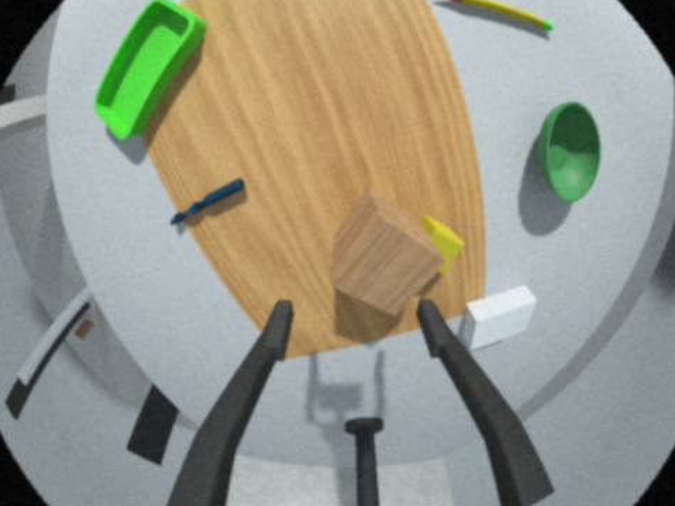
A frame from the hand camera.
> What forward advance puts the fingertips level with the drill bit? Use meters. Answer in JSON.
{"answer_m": 0.079}
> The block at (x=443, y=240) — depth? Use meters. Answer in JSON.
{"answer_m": 0.173}
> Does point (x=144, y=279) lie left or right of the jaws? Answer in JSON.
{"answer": "left"}
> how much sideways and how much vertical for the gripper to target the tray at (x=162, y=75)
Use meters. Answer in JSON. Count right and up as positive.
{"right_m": -0.151, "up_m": 0.162}
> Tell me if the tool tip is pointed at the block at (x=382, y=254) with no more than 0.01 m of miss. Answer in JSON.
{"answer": false}
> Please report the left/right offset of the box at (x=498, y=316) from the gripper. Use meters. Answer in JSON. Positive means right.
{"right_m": 0.172}
